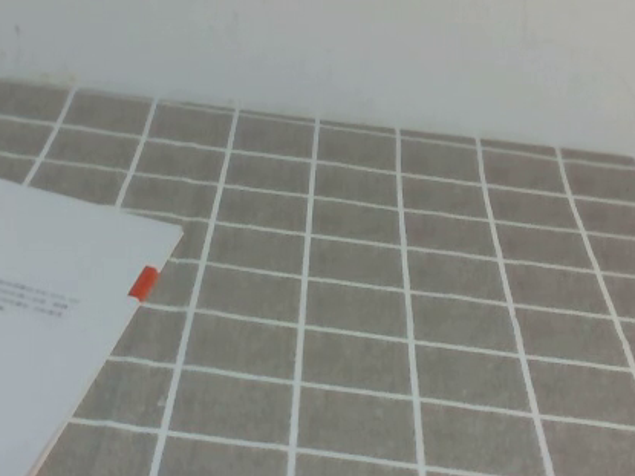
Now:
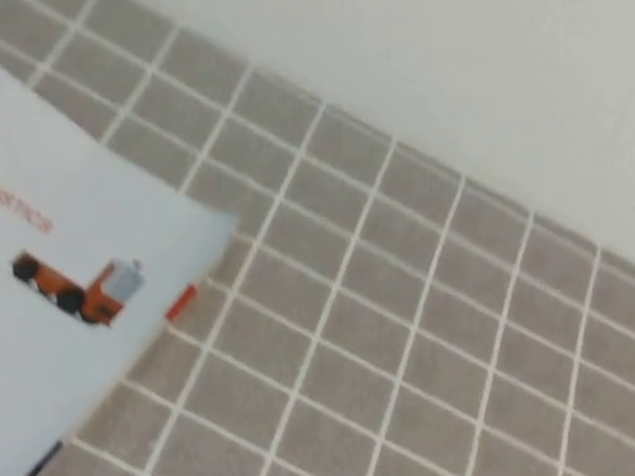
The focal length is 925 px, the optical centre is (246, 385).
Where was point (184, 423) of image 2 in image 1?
[190, 376]
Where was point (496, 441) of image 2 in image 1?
[537, 314]
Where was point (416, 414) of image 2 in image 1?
[439, 311]
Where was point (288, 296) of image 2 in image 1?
[260, 253]
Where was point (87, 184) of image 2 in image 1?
[20, 217]
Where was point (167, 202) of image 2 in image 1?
[107, 213]
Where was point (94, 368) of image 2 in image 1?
[74, 356]
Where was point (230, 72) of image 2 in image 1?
[136, 111]
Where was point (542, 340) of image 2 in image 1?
[541, 226]
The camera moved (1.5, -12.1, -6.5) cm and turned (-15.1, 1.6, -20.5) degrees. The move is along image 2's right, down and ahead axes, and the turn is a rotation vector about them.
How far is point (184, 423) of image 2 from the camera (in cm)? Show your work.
Match in image 1: (190, 376)
Lens distortion: small
With the camera's turn undone = (190, 376) rotated by (15.1, -1.6, 20.5) degrees = (213, 106)
Parallax in y = 106 - 423 = -317 px
Pixels from centre = 106 - 385 = -279 px
Depth = (focal length × move down - pixels from centre × move ahead) / parallax = (925 × (-12.1) - (-279) × (-6.5)) / (-317) = (-11192.5 - 1813.5) / (-317) = -13006 / (-317) = 41.0 cm
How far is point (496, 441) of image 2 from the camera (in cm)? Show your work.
Match in image 1: (537, 314)
Lens distortion: small
With the camera's turn undone = (537, 314) rotated by (15.1, -1.6, 20.5) degrees = (571, 174)
Parallax in y = 174 - 441 = -267 px
Pixels from centre = 174 - 385 = -211 px
Depth = (focal length × move down - pixels from centre × move ahead) / parallax = (925 × (-12.1) - (-211) × (-6.5)) / (-267) = (-11192.5 - 1371.5) / (-267) = -12564 / (-267) = 47.1 cm
